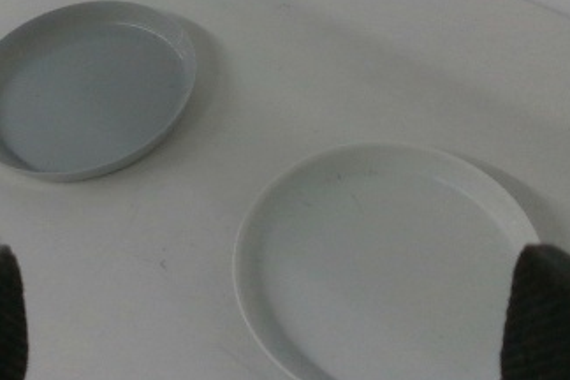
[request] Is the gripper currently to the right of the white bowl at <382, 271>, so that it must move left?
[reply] No
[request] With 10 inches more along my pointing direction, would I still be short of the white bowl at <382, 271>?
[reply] Yes
